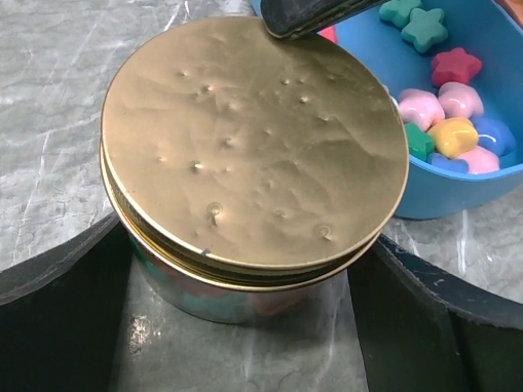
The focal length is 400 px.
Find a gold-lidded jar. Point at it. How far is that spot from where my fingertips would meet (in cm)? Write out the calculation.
Where the fingertips would meet: pixel (243, 226), depth ≈ 14.9 cm
Gold-lidded jar: pixel (255, 160), depth ≈ 9.9 cm
Forward = object depth - fingertip depth = 9.9 - 14.9 = -5.0 cm
Right of the fingertips ≈ 0.5 cm
Down from the fingertips ≈ -2.2 cm
Total distance = √(forward² + right² + down²) = √((-5.0)² + 0.5² + (-2.2)²) = 5.5 cm
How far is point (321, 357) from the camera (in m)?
0.14
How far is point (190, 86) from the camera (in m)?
0.11
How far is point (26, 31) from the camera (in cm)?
19.6
